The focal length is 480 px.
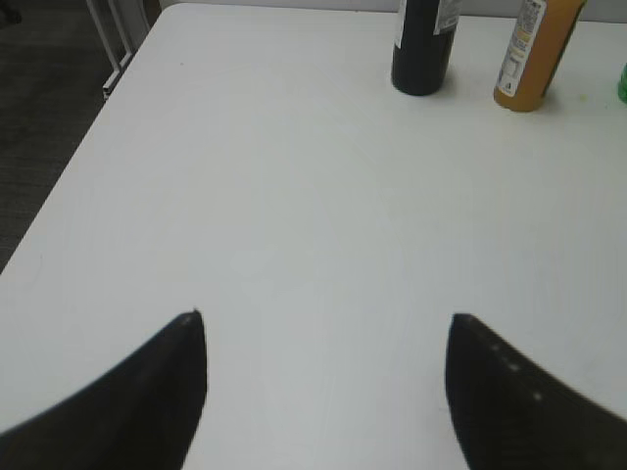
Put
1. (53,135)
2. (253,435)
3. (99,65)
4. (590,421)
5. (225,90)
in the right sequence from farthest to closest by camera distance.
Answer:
(99,65), (53,135), (225,90), (253,435), (590,421)

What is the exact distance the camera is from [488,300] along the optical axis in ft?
1.19

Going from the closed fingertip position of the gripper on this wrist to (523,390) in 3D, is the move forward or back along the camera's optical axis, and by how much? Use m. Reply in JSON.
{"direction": "back", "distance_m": 0.037}

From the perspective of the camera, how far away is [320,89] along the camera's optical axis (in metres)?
0.54

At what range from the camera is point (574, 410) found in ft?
0.25

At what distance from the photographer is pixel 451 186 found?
1.444 feet

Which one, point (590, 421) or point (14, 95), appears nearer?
point (590, 421)

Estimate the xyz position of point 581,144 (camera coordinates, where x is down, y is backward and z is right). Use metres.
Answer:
(-0.073, -0.477, 0.262)

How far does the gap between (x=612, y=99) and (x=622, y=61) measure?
8.3cm

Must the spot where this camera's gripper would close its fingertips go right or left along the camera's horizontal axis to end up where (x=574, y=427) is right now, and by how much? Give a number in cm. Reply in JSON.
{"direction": "right", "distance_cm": 3.6}

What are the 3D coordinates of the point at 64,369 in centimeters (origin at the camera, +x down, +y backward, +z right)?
(10.4, -33.4, -17.1)

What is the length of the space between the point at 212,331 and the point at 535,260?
25.7 centimetres

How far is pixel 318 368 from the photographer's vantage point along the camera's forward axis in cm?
33.1

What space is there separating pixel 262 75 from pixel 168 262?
0.27 m

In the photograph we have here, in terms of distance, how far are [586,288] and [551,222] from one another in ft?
0.21

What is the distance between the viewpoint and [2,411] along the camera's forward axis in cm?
31.6

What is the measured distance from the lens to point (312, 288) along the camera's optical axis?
14.62 inches

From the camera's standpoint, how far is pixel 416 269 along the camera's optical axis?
15.02 inches

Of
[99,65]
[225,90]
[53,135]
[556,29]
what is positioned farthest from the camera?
[99,65]

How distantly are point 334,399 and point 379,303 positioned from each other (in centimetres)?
7.9

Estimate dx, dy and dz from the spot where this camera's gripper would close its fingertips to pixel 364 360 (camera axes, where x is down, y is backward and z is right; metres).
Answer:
(0.063, -0.214, 0.033)

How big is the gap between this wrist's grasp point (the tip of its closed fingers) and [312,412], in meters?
0.21

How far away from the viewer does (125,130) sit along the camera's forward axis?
0.49 meters

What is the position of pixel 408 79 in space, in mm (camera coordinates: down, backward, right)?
(-149, -518, 101)

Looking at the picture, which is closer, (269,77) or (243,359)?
(243,359)

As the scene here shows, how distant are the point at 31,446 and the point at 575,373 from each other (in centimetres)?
34.5

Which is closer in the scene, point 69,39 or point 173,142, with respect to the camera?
point 173,142
